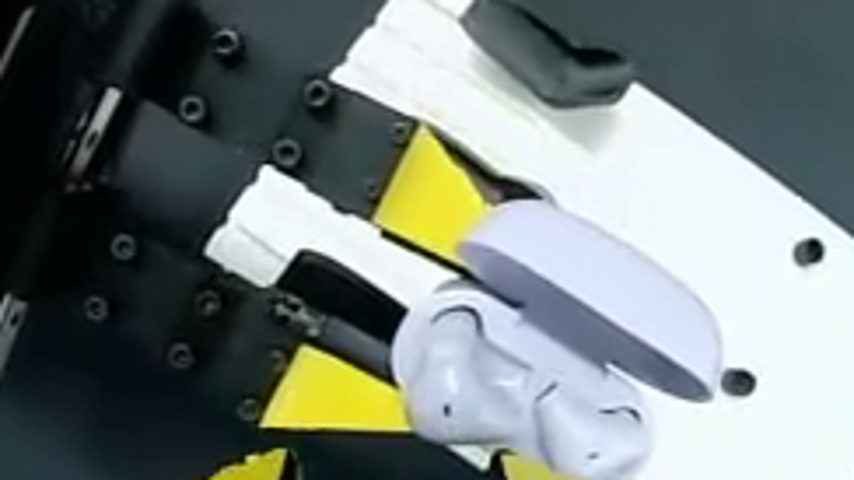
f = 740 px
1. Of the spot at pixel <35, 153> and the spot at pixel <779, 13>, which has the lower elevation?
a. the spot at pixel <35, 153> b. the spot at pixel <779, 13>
b
